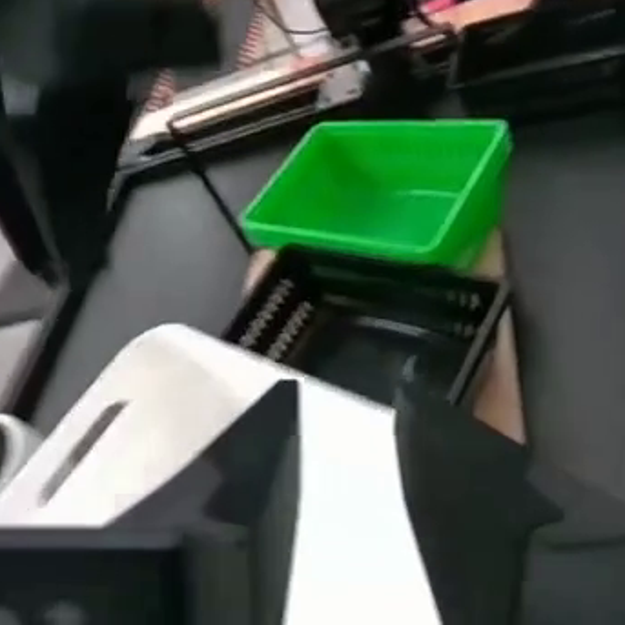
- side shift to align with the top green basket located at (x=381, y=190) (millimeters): right: 56
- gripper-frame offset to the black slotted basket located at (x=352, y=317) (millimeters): right: 28, down: 93 and forward: 282
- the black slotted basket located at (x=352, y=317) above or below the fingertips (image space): above
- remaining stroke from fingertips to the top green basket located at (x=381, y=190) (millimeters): 368
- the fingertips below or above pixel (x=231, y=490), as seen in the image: above
